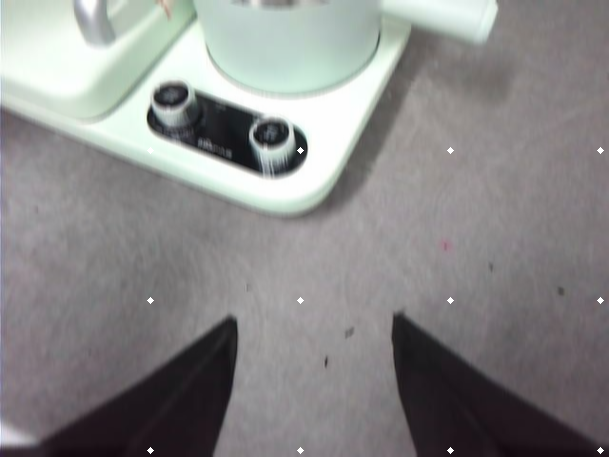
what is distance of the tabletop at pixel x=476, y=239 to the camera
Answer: 349 mm.
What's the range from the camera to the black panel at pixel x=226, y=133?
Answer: 334 mm.
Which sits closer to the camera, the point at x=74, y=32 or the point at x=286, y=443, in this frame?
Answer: The point at x=286, y=443.
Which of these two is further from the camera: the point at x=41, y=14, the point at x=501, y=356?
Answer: The point at x=41, y=14.
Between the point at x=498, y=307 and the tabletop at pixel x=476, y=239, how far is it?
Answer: 57 mm.
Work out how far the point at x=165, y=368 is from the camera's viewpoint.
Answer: 90 mm.
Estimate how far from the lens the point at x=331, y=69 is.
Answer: 337 mm.
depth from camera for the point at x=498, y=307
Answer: 323 mm.
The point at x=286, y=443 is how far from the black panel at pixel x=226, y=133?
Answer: 227 mm.
